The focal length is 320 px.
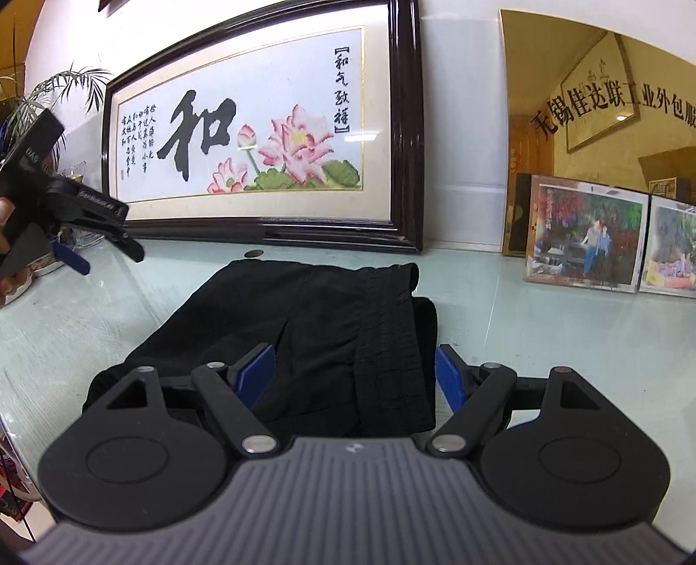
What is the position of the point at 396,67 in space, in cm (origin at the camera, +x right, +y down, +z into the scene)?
(6.5, -32.3, 42.8)

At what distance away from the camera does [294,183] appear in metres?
0.544

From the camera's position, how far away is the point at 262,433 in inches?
2.32

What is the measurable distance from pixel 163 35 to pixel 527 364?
992 mm

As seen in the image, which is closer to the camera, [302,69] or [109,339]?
[109,339]

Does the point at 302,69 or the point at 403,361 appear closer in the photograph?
the point at 403,361

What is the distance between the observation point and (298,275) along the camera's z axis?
0.365 meters

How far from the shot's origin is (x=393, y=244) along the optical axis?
0.508 metres

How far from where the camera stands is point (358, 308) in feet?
0.912

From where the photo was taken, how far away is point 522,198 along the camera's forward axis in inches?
17.59

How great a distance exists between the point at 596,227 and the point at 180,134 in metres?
0.801

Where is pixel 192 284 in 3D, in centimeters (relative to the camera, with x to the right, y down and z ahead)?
(-26.0, 1.6, 47.3)

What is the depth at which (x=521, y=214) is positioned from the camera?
456 mm

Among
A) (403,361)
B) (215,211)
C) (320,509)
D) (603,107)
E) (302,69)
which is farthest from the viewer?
(215,211)

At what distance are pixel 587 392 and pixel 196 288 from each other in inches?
19.88

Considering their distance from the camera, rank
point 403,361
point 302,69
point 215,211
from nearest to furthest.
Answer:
point 403,361 → point 302,69 → point 215,211

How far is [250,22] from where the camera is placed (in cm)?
47.4

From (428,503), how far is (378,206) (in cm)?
48.9

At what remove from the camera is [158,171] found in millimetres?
640

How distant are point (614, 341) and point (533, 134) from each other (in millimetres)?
319

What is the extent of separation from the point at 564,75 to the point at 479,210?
0.288 metres

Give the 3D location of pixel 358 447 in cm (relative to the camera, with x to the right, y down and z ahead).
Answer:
(0.1, 3.3, 5.5)

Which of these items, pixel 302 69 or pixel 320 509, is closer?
pixel 320 509
